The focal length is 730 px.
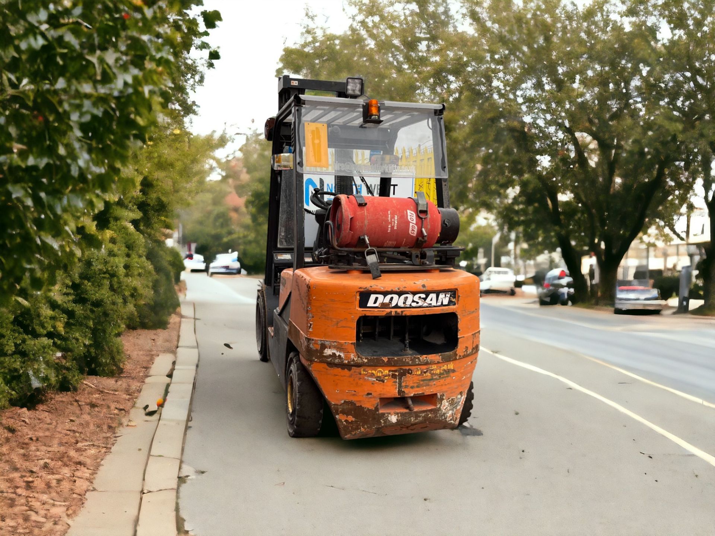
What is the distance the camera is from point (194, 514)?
4734mm

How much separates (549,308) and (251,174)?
3288 cm

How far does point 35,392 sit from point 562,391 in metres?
5.97

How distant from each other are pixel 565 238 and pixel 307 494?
86.5 feet

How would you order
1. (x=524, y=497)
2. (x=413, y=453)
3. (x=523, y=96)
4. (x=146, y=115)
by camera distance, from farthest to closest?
(x=523, y=96) → (x=413, y=453) → (x=524, y=497) → (x=146, y=115)

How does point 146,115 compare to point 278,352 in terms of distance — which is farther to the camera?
point 278,352

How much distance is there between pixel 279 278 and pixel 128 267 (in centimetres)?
256

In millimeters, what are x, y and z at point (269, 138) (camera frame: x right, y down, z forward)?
(-1206, -1771, 9930)

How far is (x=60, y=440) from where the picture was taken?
605cm

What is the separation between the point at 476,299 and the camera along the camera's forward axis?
20.4ft

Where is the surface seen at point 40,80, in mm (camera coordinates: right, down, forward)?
(-1229, -726, 2812)

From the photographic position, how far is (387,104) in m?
7.35

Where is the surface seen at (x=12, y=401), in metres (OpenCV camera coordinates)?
(-3.17, 1.23, 6.66)

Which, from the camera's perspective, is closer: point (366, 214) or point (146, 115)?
point (146, 115)

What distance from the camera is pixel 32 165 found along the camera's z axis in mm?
2850

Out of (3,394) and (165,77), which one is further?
(3,394)

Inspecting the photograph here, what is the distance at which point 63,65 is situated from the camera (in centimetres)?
275

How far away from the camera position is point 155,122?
3.02m

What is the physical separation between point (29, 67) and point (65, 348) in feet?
16.1

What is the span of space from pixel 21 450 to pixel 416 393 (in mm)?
3128

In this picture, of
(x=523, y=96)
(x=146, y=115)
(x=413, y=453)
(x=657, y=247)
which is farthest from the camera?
(x=657, y=247)

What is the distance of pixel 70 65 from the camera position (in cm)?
273

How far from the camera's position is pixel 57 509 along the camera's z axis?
180 inches
